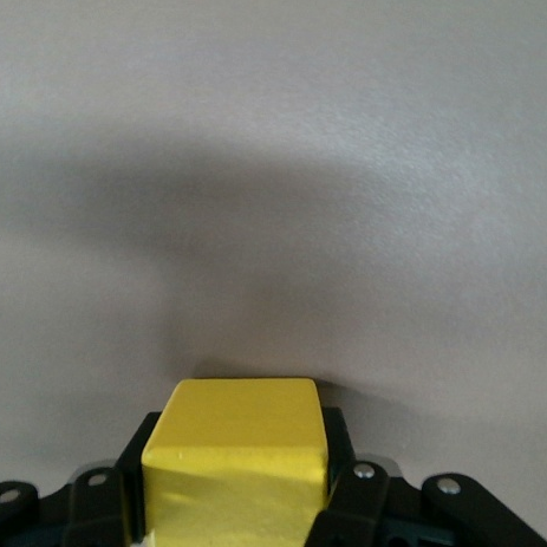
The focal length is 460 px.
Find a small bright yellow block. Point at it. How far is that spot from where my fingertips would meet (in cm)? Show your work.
Where the fingertips would meet: at (243, 431), depth: about 16.4 cm
Small bright yellow block: at (235, 455), depth: about 11.7 cm
Forward = object depth - fingertip depth = 11.7 - 16.4 = -4.7 cm
Right of the fingertips: about 0.1 cm
Down from the fingertips: about -1.1 cm
Distance = sqrt(forward^2 + right^2 + down^2) = sqrt((-4.7)^2 + 0.1^2 + (-1.1)^2) = 4.8 cm
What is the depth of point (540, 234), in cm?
15.2
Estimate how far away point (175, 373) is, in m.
0.166
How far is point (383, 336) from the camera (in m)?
0.160
